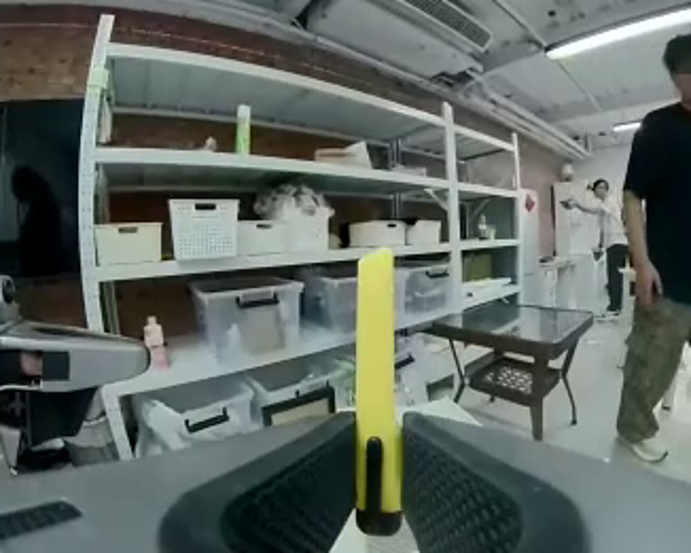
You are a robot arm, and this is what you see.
the point at (210, 164) distance from lens: 1.22 m
estimated depth of the point at (111, 187): 1.50 m
distance from camera to the point at (293, 240): 1.50 m
depth at the point at (225, 9): 1.63 m
range to the point at (246, 7): 1.71 m
sensor-to-point at (151, 312) distance: 1.69 m
camera depth of the point at (119, 304): 1.59 m
